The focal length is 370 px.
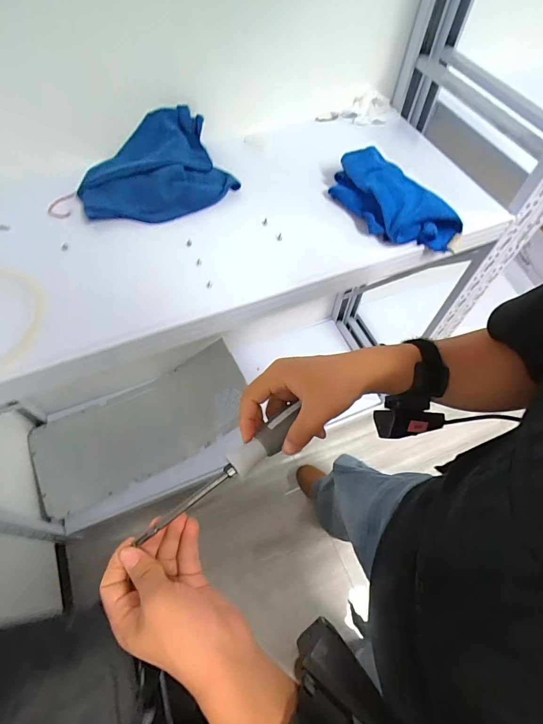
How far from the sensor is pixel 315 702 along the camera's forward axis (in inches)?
9.81

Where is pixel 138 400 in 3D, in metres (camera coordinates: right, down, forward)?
(-0.445, 0.128, 1.243)

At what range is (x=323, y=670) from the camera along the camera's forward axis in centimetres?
25.6

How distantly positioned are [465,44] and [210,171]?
595 mm

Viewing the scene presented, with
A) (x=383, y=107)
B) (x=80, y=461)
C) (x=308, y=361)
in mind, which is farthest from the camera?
(x=80, y=461)

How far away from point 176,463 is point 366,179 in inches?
37.71

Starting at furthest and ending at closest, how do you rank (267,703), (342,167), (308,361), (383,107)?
(383,107) > (342,167) > (308,361) > (267,703)

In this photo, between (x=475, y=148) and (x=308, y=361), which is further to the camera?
(x=475, y=148)

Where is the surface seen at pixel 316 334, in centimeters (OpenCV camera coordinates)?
(18.2, -11.0, 150.8)

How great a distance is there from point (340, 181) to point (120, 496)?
3.346 feet

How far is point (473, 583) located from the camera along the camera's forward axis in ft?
0.835

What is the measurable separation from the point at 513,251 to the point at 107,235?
30.12 inches

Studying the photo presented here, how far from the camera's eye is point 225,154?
77.6 cm

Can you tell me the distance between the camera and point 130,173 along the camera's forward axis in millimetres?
608

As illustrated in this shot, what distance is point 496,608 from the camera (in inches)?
8.96

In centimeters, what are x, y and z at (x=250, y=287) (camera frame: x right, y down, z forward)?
(-3.1, -10.9, 54.6)

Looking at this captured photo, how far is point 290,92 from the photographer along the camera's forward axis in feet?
2.862

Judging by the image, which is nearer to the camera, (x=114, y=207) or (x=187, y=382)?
(x=114, y=207)

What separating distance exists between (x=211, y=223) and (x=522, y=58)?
0.925 meters

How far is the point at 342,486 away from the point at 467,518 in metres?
0.544

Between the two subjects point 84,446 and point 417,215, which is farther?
point 84,446

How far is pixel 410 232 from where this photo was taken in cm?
57.9

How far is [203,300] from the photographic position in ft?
1.762
